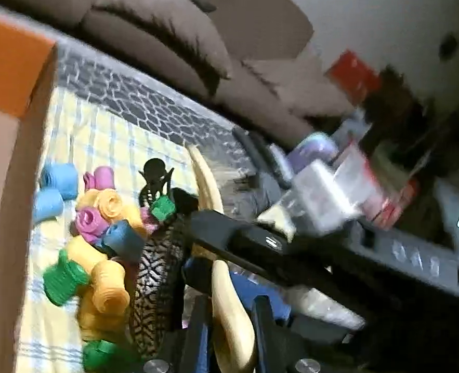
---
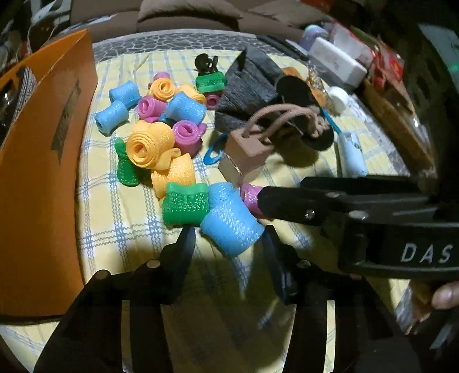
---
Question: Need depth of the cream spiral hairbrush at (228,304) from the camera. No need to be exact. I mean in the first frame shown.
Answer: around 99 mm

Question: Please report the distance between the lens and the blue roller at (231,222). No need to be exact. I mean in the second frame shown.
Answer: around 106 mm

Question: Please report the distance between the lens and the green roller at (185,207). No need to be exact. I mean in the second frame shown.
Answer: around 107 mm

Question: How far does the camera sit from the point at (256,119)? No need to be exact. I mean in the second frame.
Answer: around 108 mm

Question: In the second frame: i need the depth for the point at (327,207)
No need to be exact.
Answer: around 71 mm

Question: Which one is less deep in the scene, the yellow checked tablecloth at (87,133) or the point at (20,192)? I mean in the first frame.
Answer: the point at (20,192)

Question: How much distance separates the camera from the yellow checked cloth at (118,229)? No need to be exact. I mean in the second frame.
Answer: around 107 mm

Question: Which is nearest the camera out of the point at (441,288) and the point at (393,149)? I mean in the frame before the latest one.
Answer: the point at (441,288)

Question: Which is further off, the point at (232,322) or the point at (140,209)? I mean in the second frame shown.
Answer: the point at (140,209)

